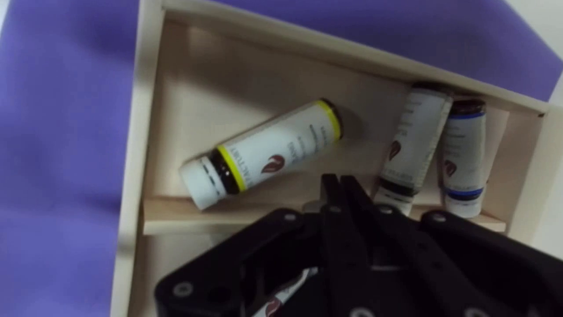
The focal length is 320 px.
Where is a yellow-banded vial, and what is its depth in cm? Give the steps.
Pixel: (279, 147)
Edge pixels: (185, 187), (340, 118)
Size in the image = √((340 - 185)² + (187 - 118)²) = 170 px
True size ≈ 8.2 cm
Distance from the camera = focal length · true size / size in the image = 320 · 8.2 / 170 = 15.4 cm
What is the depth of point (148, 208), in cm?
14.1
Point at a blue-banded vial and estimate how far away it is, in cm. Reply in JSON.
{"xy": [464, 154], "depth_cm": 20.6}
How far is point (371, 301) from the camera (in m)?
0.073
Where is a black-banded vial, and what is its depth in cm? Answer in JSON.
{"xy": [411, 141], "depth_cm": 18.7}
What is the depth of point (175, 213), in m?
0.144
